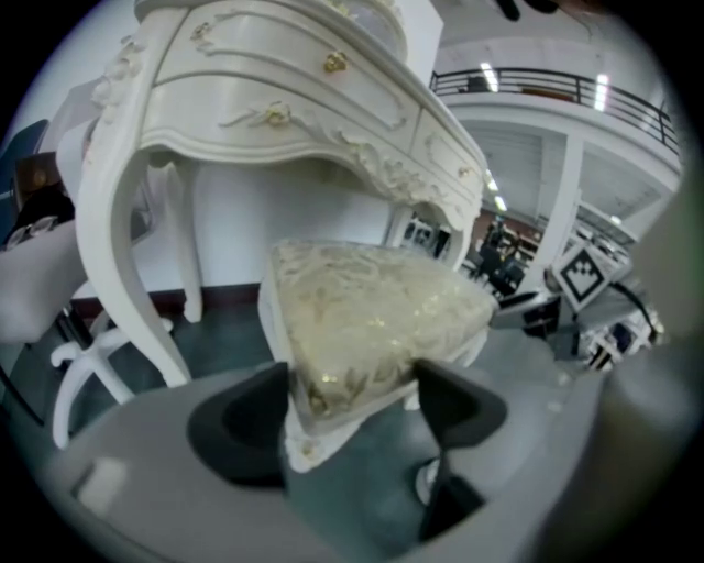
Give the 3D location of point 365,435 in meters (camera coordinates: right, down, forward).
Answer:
(0.048, 0.420, 0.354)

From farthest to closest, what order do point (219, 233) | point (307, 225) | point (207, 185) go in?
point (307, 225) → point (219, 233) → point (207, 185)

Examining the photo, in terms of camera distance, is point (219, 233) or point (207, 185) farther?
point (219, 233)

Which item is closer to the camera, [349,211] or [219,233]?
[219,233]

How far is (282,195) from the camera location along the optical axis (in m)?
0.668

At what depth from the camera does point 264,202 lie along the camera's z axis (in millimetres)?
649

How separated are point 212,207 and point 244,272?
0.340m

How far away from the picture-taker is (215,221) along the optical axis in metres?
0.568

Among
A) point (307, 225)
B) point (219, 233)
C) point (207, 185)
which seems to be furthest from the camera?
point (307, 225)

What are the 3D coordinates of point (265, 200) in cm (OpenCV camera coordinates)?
(-36.0, -35.5, 64.6)

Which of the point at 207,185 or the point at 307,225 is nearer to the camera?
the point at 207,185

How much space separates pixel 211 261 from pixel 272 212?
35.2cm

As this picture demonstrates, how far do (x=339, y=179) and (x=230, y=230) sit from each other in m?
0.561

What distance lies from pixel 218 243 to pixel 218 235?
0.116ft

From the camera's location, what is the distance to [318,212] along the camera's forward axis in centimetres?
79.8

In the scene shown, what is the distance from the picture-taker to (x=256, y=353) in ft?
1.621

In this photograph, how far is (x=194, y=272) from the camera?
567mm

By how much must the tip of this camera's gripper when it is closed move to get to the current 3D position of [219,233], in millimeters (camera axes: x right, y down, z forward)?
(-571, -264, 501)

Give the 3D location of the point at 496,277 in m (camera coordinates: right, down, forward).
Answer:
(2.355, -0.061, 2.127)

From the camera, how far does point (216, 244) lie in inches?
24.48

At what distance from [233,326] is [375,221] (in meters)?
0.922

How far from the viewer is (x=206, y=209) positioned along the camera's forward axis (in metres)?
0.510

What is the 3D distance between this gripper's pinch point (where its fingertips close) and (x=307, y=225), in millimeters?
802

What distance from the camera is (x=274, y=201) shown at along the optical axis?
2.191 feet

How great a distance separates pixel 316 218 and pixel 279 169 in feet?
0.942
